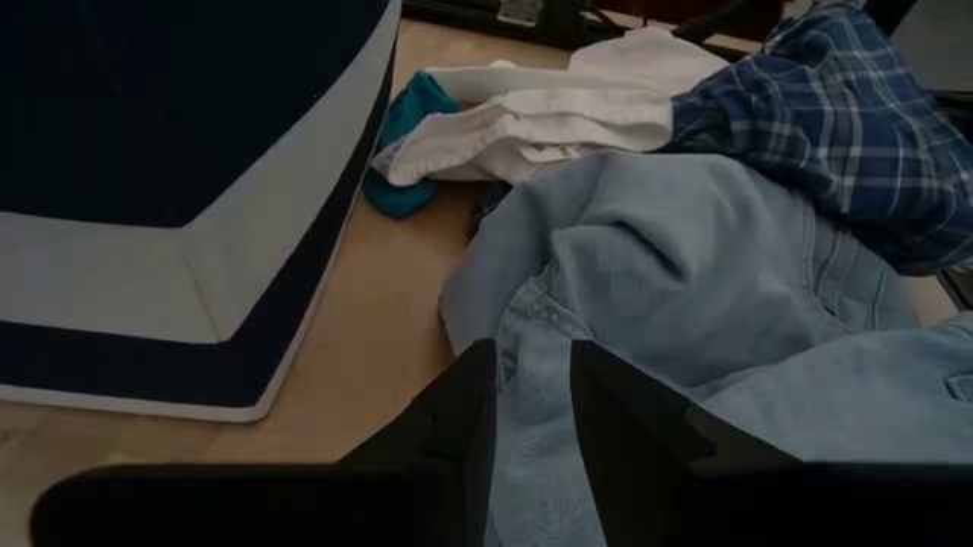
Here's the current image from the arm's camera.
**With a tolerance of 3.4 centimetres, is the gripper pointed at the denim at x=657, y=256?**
nope

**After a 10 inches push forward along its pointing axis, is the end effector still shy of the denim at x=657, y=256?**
nope

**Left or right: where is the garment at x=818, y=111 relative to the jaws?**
Right, as far as I can tell.

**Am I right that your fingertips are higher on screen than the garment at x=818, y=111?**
Nope.

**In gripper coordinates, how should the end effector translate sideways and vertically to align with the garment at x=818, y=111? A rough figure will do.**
You'd move 0.19 metres right and 0.05 metres up.

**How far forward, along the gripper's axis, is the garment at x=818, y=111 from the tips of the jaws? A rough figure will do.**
About 0.22 metres, forward only.

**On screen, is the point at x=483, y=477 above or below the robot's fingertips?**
In the shot, the point at x=483, y=477 is below the robot's fingertips.

